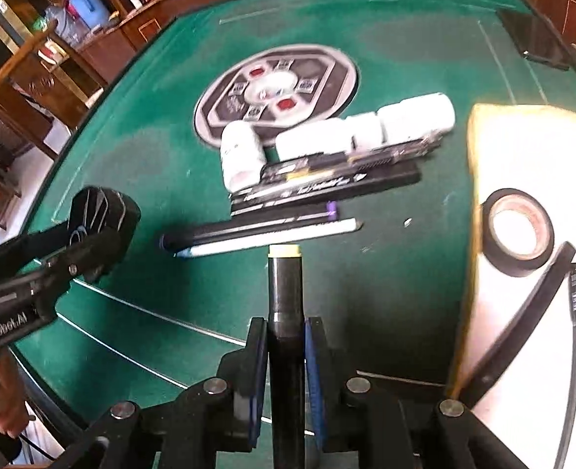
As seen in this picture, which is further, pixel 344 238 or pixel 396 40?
pixel 396 40

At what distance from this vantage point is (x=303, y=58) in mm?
328

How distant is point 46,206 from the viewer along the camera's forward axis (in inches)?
14.83

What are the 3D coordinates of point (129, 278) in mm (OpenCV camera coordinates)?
(-146, 39, 251)

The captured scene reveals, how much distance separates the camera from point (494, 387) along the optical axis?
5.17 inches

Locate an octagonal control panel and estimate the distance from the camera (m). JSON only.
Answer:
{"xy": [278, 92], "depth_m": 0.306}

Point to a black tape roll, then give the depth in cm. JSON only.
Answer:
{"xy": [517, 233], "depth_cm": 16.6}

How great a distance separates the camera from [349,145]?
0.704 feet

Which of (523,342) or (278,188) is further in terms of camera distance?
(278,188)

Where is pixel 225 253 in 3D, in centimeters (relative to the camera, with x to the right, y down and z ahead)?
(-4.9, 1.4, 23.2)

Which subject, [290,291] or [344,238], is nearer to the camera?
[290,291]

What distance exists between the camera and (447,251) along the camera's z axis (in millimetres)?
183

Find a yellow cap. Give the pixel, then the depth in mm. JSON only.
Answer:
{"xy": [285, 309], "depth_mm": 114}

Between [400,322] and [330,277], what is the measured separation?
0.055m

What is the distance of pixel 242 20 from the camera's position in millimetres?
454

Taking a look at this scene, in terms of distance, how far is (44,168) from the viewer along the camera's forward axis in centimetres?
217.9

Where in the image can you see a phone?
(534,37)

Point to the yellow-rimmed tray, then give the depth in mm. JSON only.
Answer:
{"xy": [475, 171], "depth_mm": 166}

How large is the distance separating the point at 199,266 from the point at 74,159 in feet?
1.204

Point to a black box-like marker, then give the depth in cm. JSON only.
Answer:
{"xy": [327, 191], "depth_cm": 21.4}

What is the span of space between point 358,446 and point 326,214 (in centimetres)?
16.1

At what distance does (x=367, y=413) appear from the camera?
0.212 ft

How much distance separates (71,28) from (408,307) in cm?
202.0
